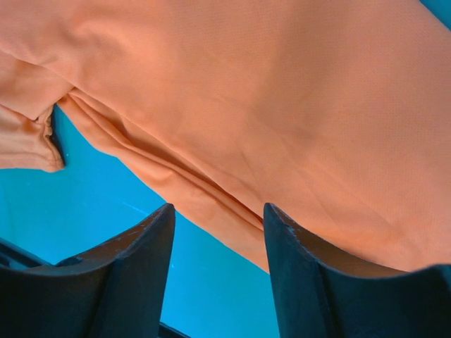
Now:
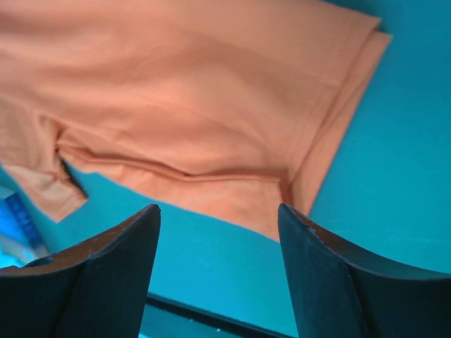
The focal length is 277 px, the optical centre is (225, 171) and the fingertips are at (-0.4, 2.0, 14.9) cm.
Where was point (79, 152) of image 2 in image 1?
[106, 124]
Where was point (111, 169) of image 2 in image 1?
[149, 167]
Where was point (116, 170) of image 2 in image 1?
[157, 172]
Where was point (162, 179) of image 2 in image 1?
[226, 213]
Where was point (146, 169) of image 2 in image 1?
[209, 193]
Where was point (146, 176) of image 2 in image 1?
[203, 199]
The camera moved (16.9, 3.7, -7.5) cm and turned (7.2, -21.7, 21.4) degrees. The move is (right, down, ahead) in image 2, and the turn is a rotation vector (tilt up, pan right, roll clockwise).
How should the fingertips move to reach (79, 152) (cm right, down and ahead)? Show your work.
In image 1: (106, 124)
Lens distortion: small
Without the rotation = (106, 124) rotated by (-7.2, 21.7, -21.4) degrees = (214, 185)
Disparity in x = 214 - 79 = 135 px
Pixels from centre = 214 - 225 = -11 px
Depth = (focal length × move right - pixels from centre × move ahead) / disparity = (277 × 16.9 - (-11) × (-7.5)) / 135 = (4681.3 - 82.5) / 135 = 4598.8 / 135 = 34.1 cm
Right of the camera = (x - centre x) × depth / focal length = (79 - 225) × 34.1 / 277 = -18.0 cm
Down from the camera = (y - centre y) × depth / focal length = (152 - 171) × 34.1 / 277 = -2.3 cm
Offset = (right, down, depth) - fingertips = (-18.0, -2.3, 34.1) - (-0.4, 2.0, 14.9) = (-17.6, -4.3, 19.2) cm
Would the fingertips close on that exact spot? no
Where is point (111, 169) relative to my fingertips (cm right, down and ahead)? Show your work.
In image 1: (149, 167)
Lens distortion: small
Without the rotation = (149, 167) rotated by (-7.2, 21.7, -21.4) degrees = (264, 209)
Disparity in x = 264 - 111 = 153 px
Pixels from centre = 264 - 225 = 39 px
Depth = (focal length × move right - pixels from centre × move ahead) / disparity = (277 × 16.9 - 39 × (-7.5)) / 153 = (4681.3 - (-292.5)) / 153 = 4973.8 / 153 = 32.5 cm
Right of the camera = (x - centre x) × depth / focal length = (111 - 225) × 32.5 / 277 = -13.4 cm
Down from the camera = (y - centre y) × depth / focal length = (169 - 171) × 32.5 / 277 = -0.2 cm
Offset = (right, down, depth) - fingertips = (-13.4, -0.2, 32.5) - (-0.4, 2.0, 14.9) = (-13.0, -2.2, 17.6) cm
Would the fingertips close on that exact spot? no
